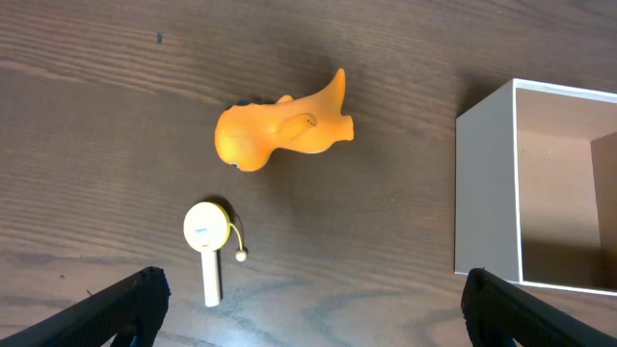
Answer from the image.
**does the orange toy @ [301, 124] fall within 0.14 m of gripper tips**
no

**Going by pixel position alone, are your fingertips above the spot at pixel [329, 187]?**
no

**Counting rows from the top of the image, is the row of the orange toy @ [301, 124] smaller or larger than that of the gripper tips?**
smaller

